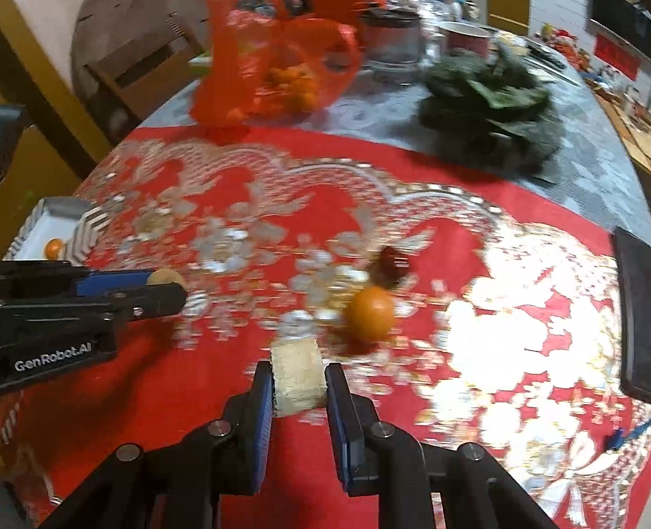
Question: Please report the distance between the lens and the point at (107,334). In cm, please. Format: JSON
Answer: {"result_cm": 9.1}

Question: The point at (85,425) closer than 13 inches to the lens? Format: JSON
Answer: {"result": true}

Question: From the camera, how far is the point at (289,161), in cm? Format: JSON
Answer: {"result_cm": 29.3}

